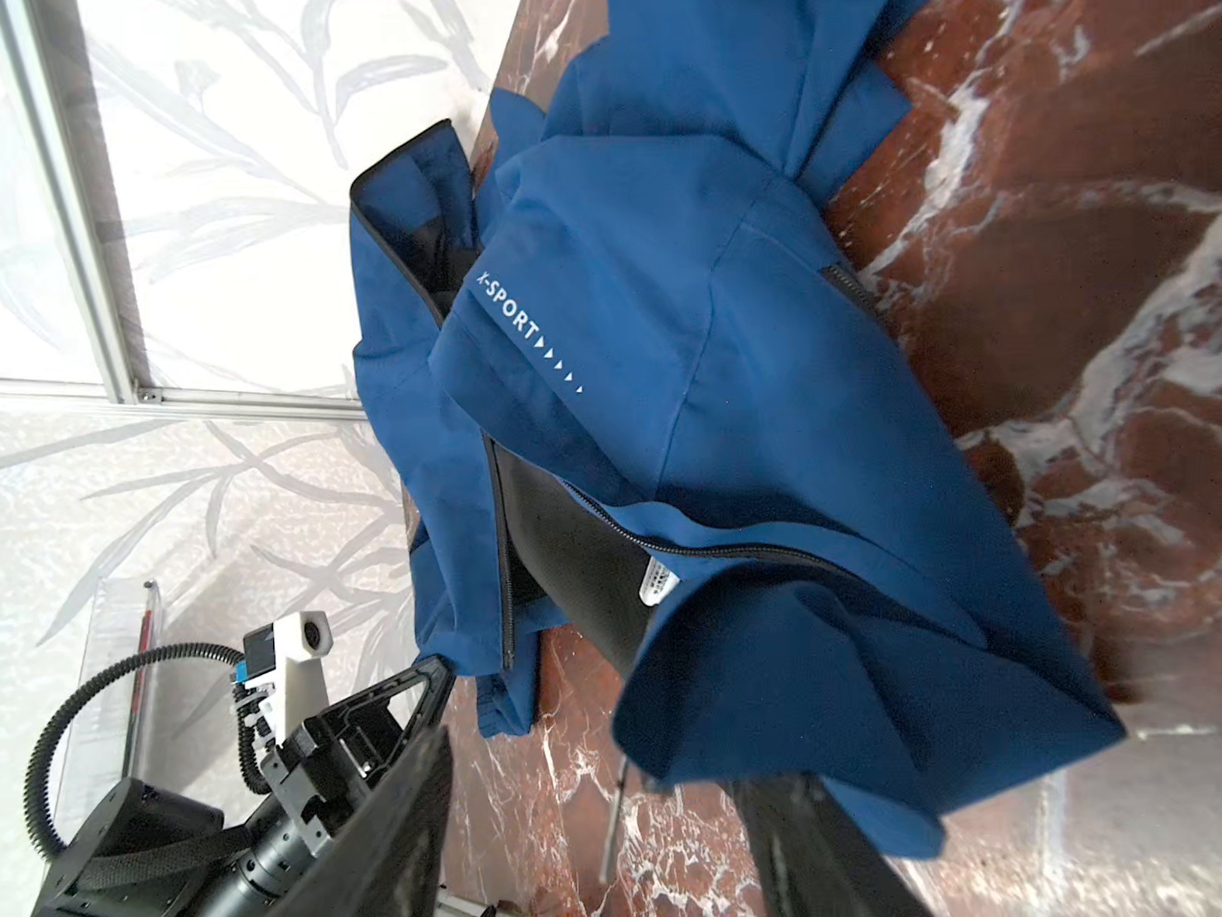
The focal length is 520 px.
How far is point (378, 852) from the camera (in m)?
0.07
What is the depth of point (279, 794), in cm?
29.4
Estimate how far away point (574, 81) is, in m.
0.31
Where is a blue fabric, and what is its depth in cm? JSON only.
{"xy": [412, 191], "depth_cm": 53.9}
